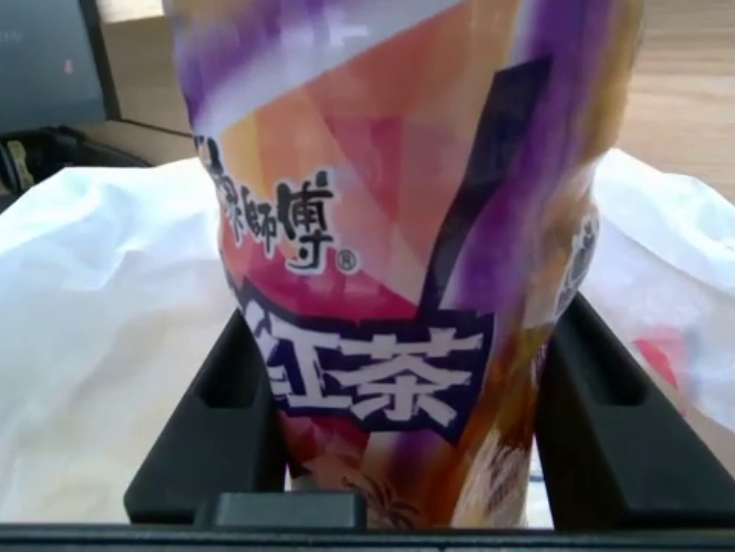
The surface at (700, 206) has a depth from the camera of 0.183 metres.
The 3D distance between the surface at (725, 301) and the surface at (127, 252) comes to 0.200 metres.
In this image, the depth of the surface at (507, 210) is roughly 0.063 metres.
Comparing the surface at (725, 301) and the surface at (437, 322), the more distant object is the surface at (725, 301).
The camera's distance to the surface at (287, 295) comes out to 0.070 metres.
